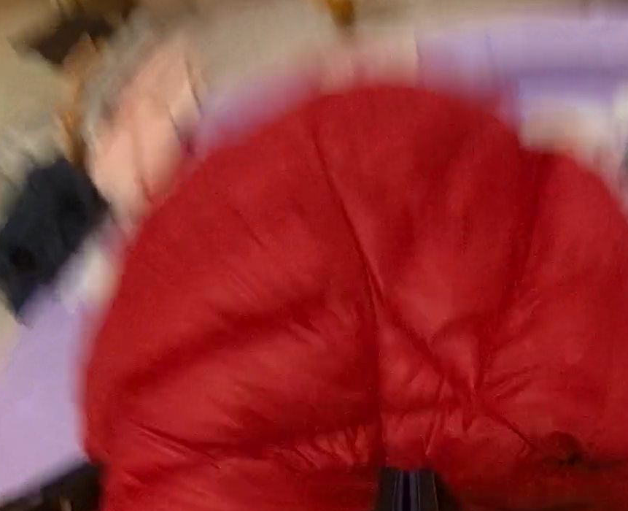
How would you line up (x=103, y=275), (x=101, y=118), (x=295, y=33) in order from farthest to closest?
1. (x=295, y=33)
2. (x=101, y=118)
3. (x=103, y=275)

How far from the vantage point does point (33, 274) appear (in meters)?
0.544

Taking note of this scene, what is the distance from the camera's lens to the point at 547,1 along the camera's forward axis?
359mm

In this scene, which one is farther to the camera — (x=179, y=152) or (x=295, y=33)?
(x=295, y=33)

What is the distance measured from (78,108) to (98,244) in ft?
0.747

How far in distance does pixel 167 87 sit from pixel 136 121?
6.7 cm

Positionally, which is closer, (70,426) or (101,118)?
(70,426)

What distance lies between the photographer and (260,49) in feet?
2.553

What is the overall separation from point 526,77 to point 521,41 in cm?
3.5

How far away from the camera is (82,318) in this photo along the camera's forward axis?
0.433 metres

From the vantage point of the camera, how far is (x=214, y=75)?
66.2 centimetres

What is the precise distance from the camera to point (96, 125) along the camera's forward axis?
1.938ft

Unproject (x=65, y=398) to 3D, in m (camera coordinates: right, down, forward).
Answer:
(-0.226, 0.107, 0.342)

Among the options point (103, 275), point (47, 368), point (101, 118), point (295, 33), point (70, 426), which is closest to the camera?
point (70, 426)

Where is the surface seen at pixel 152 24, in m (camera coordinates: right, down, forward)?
(-0.282, -0.395, 0.650)

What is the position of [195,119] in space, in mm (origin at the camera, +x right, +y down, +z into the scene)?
(-174, -199, 613)

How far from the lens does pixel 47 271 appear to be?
21.15 inches

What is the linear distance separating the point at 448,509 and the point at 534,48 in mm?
378

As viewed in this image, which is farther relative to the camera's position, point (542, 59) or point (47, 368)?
point (47, 368)

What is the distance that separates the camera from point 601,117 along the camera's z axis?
0.933ft

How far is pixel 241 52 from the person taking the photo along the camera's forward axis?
84.1cm

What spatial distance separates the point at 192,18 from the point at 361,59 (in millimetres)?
1181

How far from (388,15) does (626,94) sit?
321 mm
